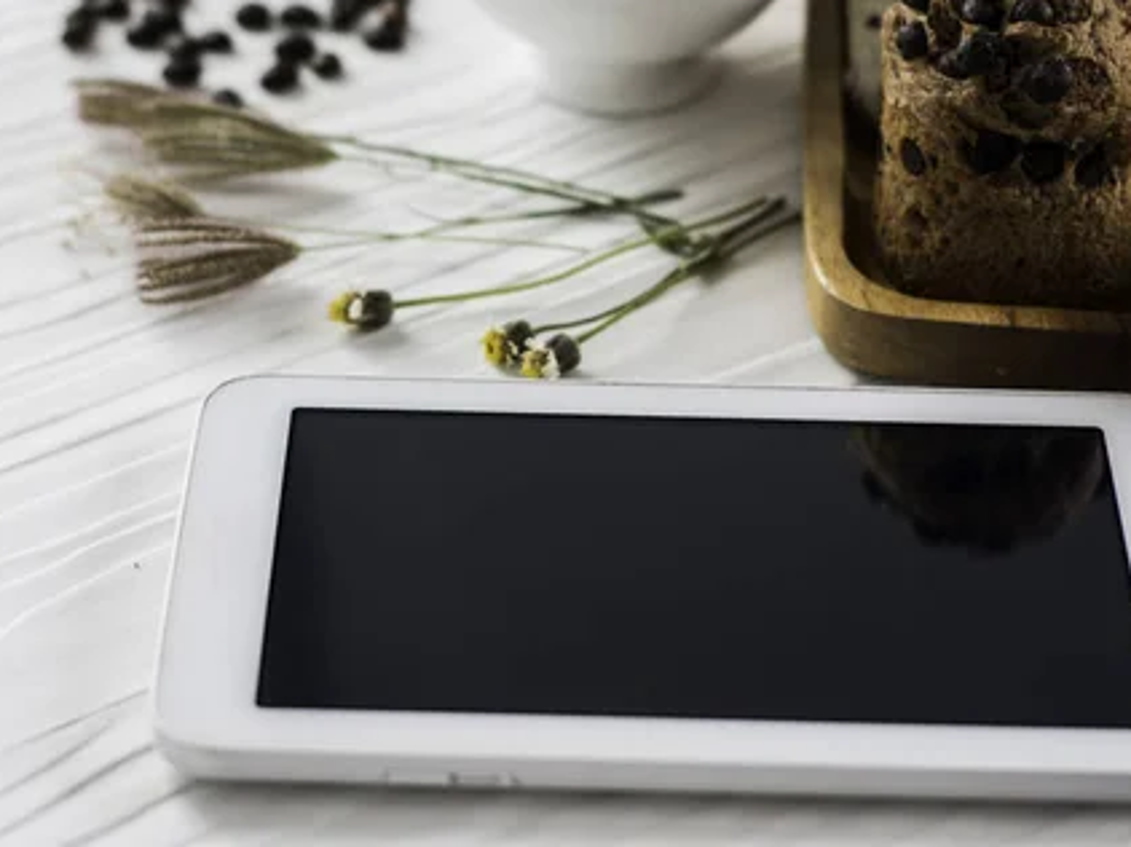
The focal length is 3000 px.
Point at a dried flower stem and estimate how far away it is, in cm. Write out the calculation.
Pixel: (590, 261)
Opposite edges: (397, 309), (775, 202)
Size in pixels = √((775 − 397)² + (309 − 202)²) = 393 px
Physical size ≈ 8.7 cm
Distance from the camera = focal length × physical size / size in pixels = 3000 × 8.7 / 393 = 66.4 cm
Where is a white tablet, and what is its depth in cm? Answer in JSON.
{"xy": [703, 596], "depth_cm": 55.6}
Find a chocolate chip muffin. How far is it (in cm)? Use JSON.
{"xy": [1017, 129], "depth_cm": 59.9}
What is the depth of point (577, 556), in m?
0.56
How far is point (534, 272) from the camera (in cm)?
66.1
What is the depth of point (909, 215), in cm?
62.2
